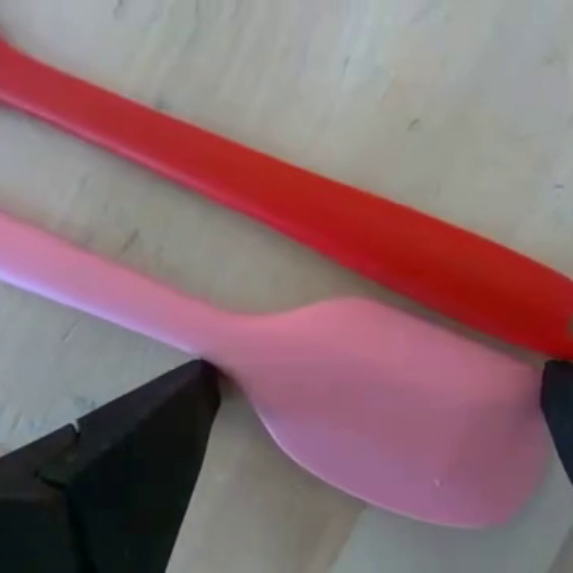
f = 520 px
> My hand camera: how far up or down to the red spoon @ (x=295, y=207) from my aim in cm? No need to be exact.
up: 4 centimetres
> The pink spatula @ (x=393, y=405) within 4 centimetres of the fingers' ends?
yes
